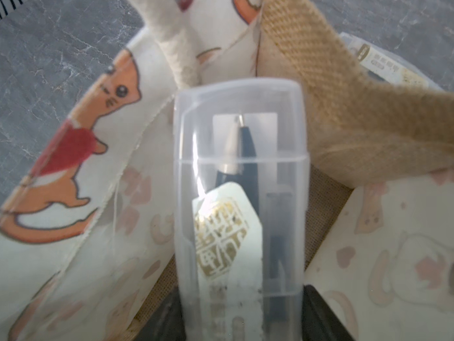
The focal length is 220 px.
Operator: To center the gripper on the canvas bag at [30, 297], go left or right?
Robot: left
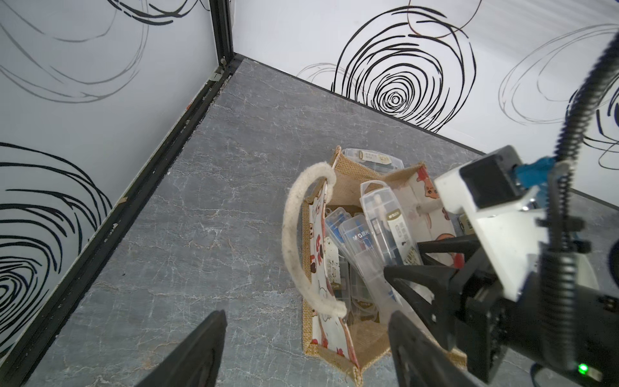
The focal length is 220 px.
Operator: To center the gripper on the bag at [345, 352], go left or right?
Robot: right
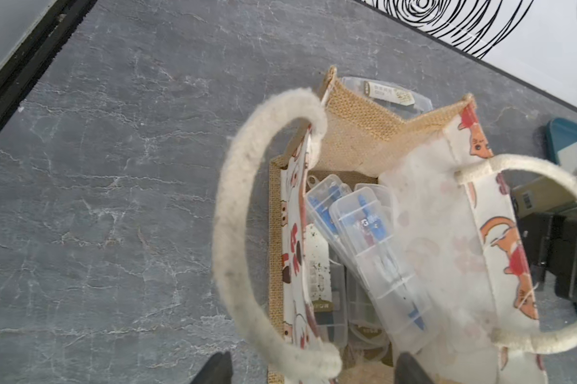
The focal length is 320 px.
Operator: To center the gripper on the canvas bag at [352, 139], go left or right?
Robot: right
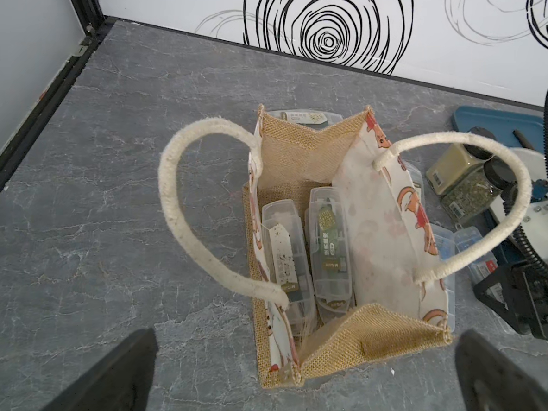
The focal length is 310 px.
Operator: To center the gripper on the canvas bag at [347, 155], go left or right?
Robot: right
